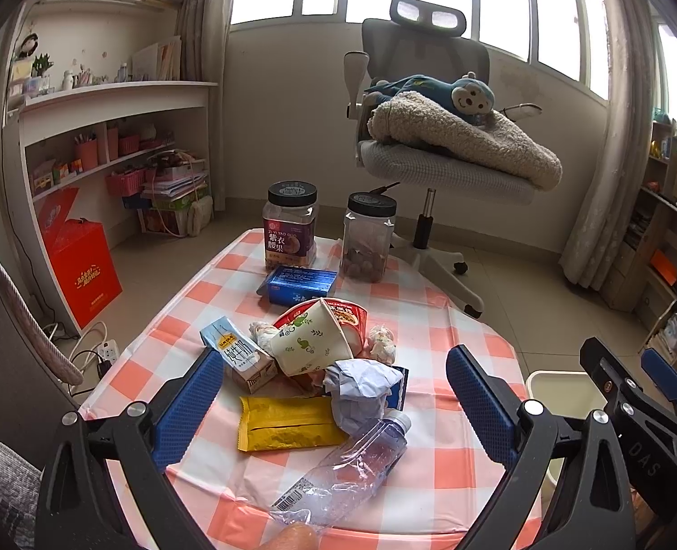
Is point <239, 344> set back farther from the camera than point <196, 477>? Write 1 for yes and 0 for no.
1
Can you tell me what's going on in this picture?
Gripper jaws reach toward a pile of empty packaging and litter on a cloth-covered table, with an office chair and shelves behind it.
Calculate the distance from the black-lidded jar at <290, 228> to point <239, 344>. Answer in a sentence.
Between the black-lidded jar at <290, 228> and point <239, 344>, the distance is 241 mm.
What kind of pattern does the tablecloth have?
Pinkish-red and white checks
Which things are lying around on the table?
Jars, cartons, a paper cup, crumpled paper, a yellow packet, a plastic bottle
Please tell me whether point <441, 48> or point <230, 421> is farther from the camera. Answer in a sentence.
Of point <441, 48> and point <230, 421>, the camera is farther from point <441, 48>.
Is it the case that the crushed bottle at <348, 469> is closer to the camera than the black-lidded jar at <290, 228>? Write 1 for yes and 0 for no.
1
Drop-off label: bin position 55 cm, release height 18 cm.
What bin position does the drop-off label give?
The label gives a bin position of 55 cm.
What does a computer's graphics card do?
It processes and produces the images that are shown on the screen.
